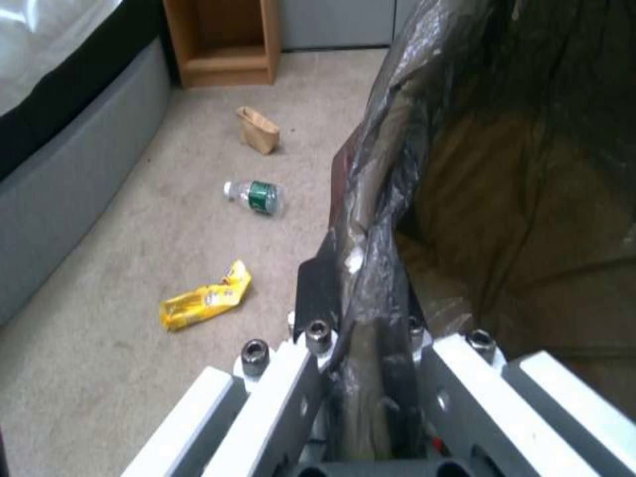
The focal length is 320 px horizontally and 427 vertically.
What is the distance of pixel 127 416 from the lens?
54.9 centimetres

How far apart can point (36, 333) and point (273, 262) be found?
0.493 m

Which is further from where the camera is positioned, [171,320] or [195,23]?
[195,23]

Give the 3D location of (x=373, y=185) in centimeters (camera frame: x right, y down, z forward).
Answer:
(2.0, -1.5, 11.6)

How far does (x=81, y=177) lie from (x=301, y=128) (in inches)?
25.26

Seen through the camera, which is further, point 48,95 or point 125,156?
point 125,156

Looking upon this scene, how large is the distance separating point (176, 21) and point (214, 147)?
49.6 centimetres

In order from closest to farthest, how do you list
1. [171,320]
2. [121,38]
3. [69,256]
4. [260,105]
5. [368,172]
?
[368,172] → [171,320] → [69,256] → [121,38] → [260,105]

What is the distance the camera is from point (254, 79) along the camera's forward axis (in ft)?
4.431

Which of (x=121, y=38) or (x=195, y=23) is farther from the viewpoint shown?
(x=195, y=23)

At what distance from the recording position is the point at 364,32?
4.913 feet

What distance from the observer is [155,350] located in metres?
0.627

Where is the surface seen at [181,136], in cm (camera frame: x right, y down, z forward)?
(-46.7, -27.3, 112.0)

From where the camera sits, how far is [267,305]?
67.0 centimetres

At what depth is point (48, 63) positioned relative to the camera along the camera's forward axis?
2.377ft

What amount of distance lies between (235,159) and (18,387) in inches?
25.67

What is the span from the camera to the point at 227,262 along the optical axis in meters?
0.767

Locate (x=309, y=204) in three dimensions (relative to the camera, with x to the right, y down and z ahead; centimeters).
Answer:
(-2.2, -7.6, 87.2)

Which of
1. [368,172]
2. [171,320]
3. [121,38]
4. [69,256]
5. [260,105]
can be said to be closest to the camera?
[368,172]

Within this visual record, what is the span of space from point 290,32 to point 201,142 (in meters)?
0.693

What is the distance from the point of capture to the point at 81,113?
0.841m

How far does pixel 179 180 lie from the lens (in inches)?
38.09

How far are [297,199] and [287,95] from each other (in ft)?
1.714
